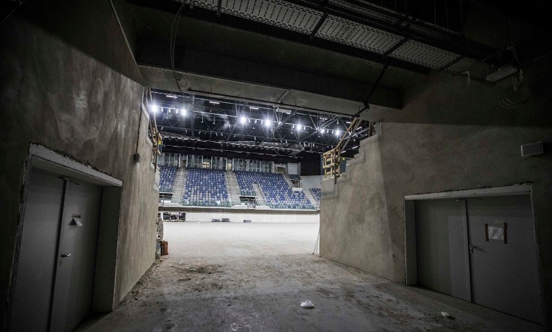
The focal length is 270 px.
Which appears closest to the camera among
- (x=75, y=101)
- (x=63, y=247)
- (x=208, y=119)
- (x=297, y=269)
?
(x=75, y=101)

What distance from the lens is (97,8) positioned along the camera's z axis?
2.61 metres

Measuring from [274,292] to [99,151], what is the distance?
3.48 m

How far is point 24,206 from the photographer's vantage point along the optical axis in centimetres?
175

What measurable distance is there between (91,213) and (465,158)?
545 cm

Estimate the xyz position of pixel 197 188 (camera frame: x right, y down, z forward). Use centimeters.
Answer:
(-800, 231, 2697)

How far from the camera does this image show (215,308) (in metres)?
3.85

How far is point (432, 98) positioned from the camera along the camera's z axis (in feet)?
16.0

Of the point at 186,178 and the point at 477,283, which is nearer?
the point at 477,283

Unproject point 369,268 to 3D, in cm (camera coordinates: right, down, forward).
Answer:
(211, 232, 596)

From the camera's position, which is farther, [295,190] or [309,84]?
[295,190]

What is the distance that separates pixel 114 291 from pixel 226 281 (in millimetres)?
2121

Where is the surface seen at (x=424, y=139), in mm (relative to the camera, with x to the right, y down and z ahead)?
(2744, -490, 4895)

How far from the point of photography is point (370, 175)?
242 inches

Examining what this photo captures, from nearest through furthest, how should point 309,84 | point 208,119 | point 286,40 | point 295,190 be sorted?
1. point 286,40
2. point 309,84
3. point 208,119
4. point 295,190

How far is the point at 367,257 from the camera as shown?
606 cm

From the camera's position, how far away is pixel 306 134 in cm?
1984

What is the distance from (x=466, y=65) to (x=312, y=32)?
2340 millimetres

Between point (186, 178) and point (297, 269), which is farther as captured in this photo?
point (186, 178)

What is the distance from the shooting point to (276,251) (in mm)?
8938

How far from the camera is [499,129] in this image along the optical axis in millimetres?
3697

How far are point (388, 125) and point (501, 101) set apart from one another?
2.22 metres

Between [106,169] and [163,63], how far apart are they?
200cm
